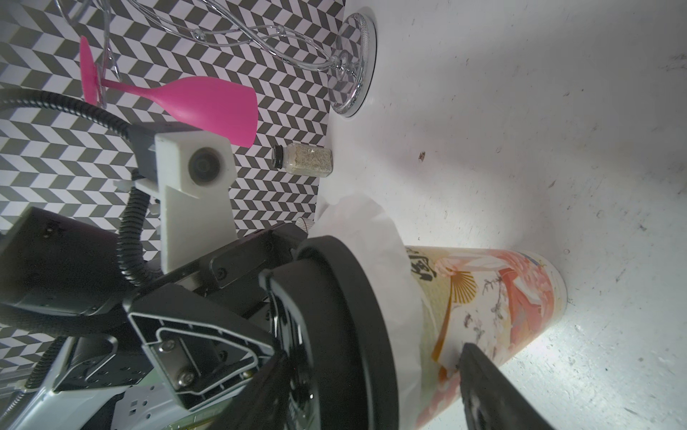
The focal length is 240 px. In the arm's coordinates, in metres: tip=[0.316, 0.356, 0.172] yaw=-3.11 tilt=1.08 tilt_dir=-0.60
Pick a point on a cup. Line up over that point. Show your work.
Cup: at (495, 294)
Spot straight below the gripper: (354, 357)
Error right in the image ≈ 0.022 m
Error up in the image ≈ 0.019 m
Image right, in the arm's axes = (cos(yaw), sin(yaw)) = (cos(-3.11), sin(-3.11)) = (-1.000, -0.032)
Image up, in the arm's axes = (-sin(yaw), cos(yaw)) = (0.032, -1.000)
Move = error right × image right + error up × image up = 0.022 × (-1.000, -0.032) + 0.019 × (0.032, -1.000) = (-0.021, -0.020) m
Target = tip + move = (0.316, 0.356) + (-0.021, -0.020) = (0.295, 0.336) m
Length of the move = √((-0.021)² + (-0.020)²) = 0.029 m
Lined up before moving (within 0.02 m)? 0.029 ≥ 0.02, so no
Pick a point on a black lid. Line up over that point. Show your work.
Black lid: at (280, 154)
Spot straight below the gripper: (354, 357)
Error right in the image ≈ -0.367 m
Error up in the image ≈ 0.195 m
Image right, in the arm's axes = (cos(yaw), sin(yaw)) = (cos(-3.11), sin(-3.11)) = (-1.000, -0.032)
Image up, in the arm's axes = (-sin(yaw), cos(yaw)) = (0.032, -1.000)
Move = error right × image right + error up × image up = -0.367 × (-1.000, -0.032) + 0.195 × (0.032, -1.000) = (0.373, -0.183) m
Target = tip + move = (0.316, 0.356) + (0.373, -0.183) = (0.689, 0.173) m
Length of the move = √(0.373² + (-0.183)²) = 0.415 m
Lined up before moving (within 0.02 m)? 0.415 ≥ 0.02, so no
